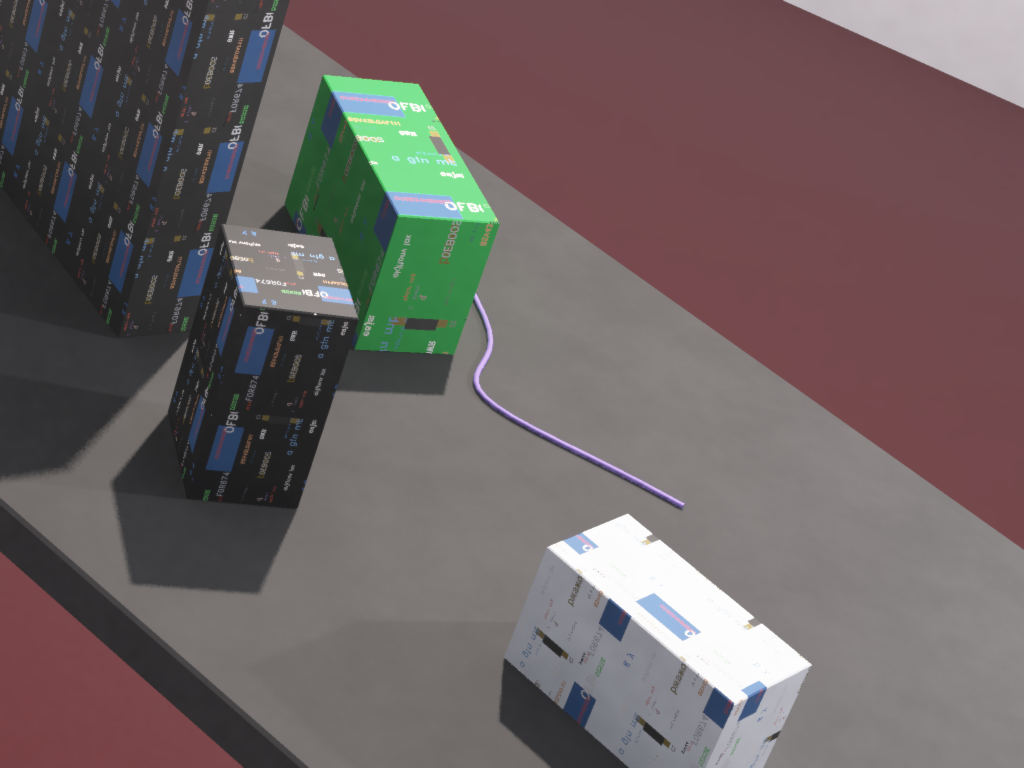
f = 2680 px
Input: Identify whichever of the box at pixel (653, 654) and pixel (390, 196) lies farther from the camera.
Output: Of the box at pixel (653, 654) and pixel (390, 196), the camera is farther from pixel (390, 196).
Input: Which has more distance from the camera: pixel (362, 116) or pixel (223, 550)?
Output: As for pixel (223, 550) and pixel (362, 116), the farther away is pixel (362, 116).
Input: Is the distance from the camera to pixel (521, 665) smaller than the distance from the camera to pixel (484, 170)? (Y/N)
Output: Y
